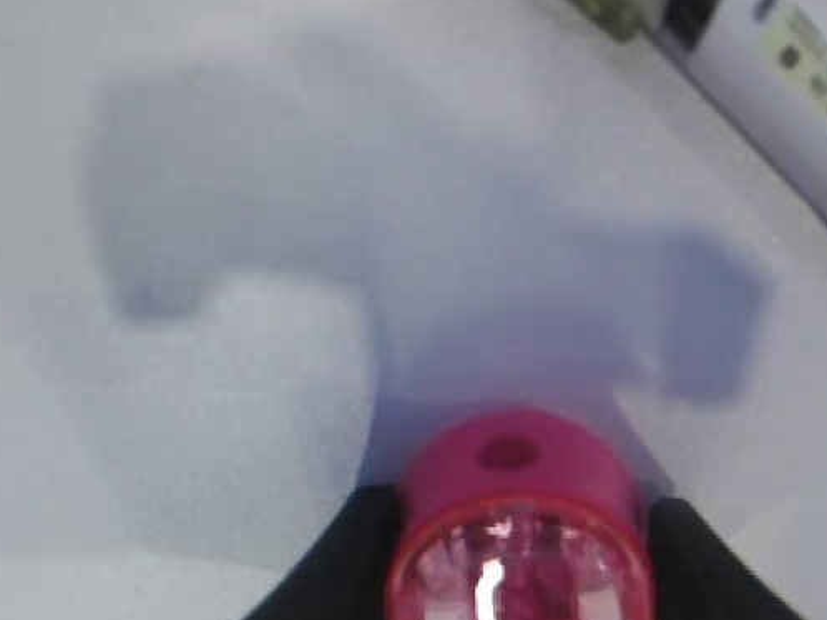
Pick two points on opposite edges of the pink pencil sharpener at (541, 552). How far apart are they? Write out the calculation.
Real size ≈ 3.1 cm
Endpoints: (395, 558), (644, 548)
Size in pixels = √((644 − 395)² + (558 − 548)²) = 249 px
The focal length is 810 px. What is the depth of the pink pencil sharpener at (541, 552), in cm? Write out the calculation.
Depth = focal length × real size / size in pixels = 810 × 3.1 / 249 = 10.1 cm
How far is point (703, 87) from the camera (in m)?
0.09
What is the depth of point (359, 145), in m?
0.09
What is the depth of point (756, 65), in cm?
8.2
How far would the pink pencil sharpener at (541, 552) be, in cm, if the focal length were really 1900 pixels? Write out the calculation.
Depth = focal length × real size / size in pixels = 1900 × 3.1 / 249 = 23.7 cm
